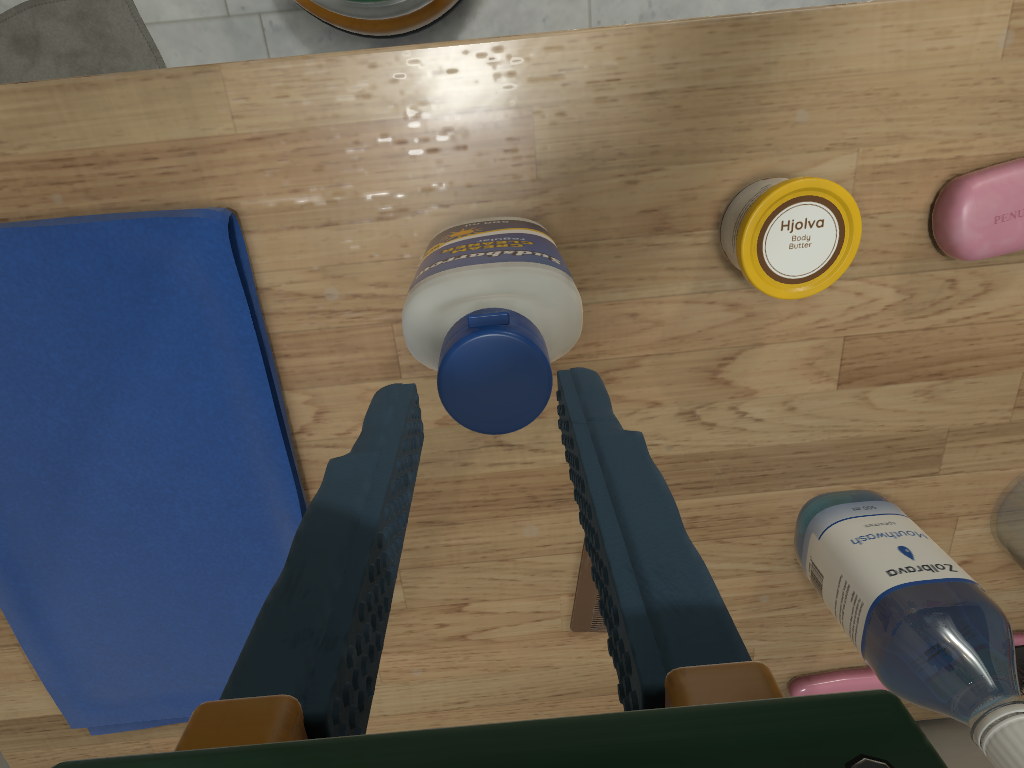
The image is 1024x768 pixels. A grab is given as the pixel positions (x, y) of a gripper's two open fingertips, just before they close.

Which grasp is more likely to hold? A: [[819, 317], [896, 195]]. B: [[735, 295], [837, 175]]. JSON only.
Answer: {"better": "B", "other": "misses"}

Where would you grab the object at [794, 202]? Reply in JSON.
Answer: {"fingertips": [[741, 296], [815, 159]]}

